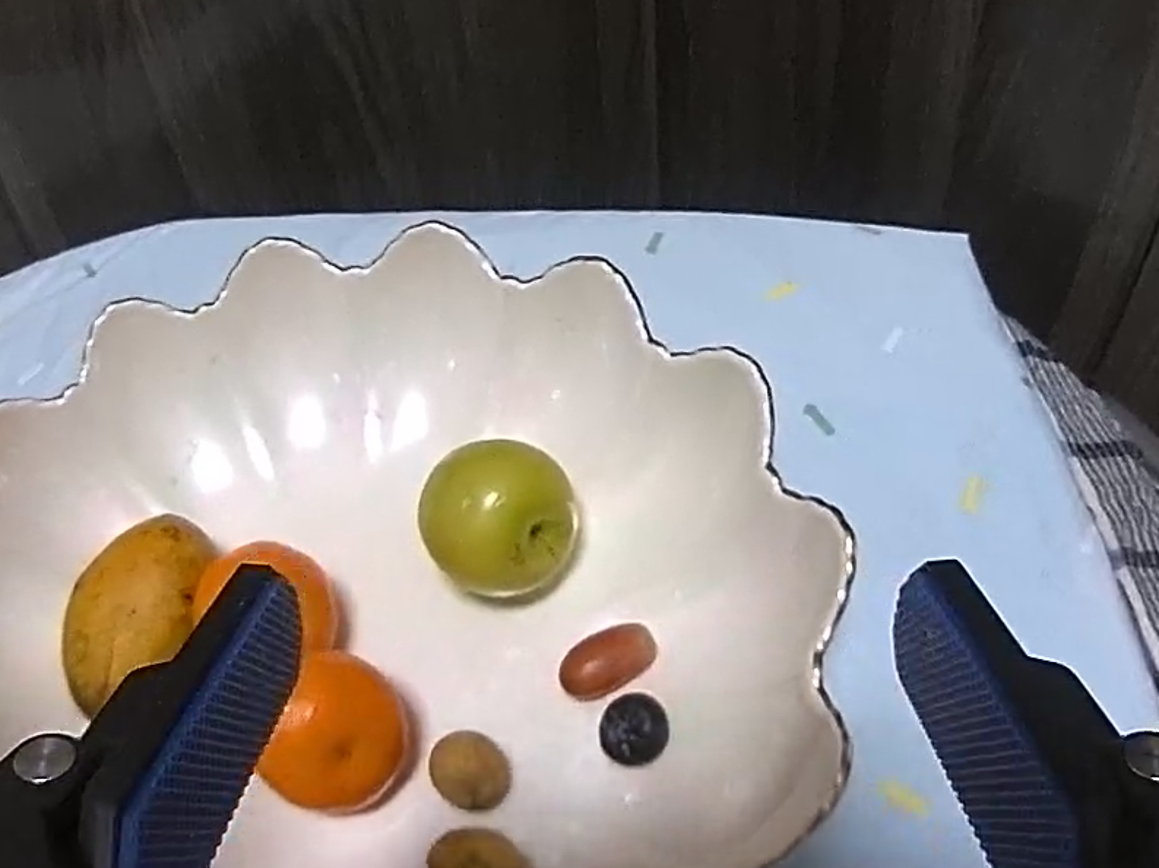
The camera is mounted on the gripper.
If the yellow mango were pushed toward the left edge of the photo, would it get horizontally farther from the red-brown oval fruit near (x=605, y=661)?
yes
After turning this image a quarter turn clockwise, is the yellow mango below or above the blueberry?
above
